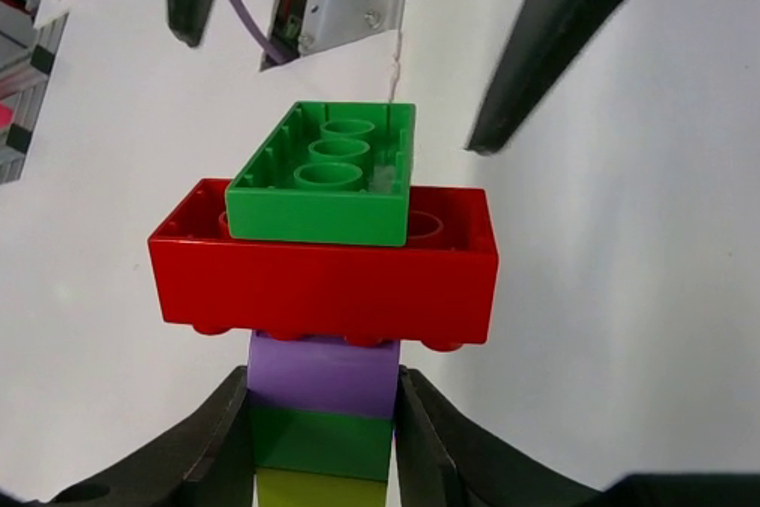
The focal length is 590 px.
(1) Actual length of the purple brick, please. Use mm. Tell me briefly.
Solution: 30 millimetres or so.
(2) From the camera, how far is the purple brick (mm)? Tell me briefly.
Solution: Approximately 119 millimetres.
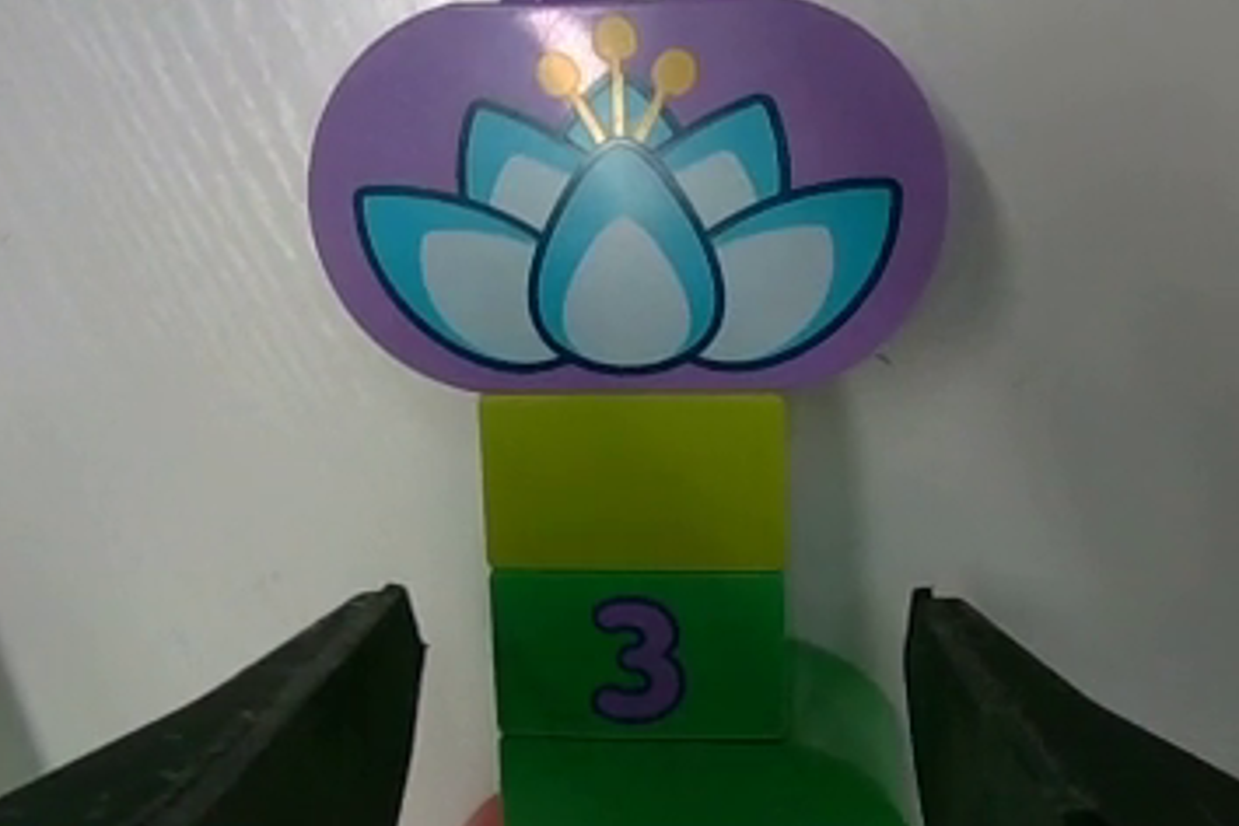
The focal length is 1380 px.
(3) Actual length of the yellow-green brick at (593, 477), please. Use mm. Tell me briefly.
Solution: 31 millimetres or so.
(4) From the camera, how far is the yellow-green brick at (593, 477) (mm)? Tell me briefly.
Solution: Approximately 142 millimetres.
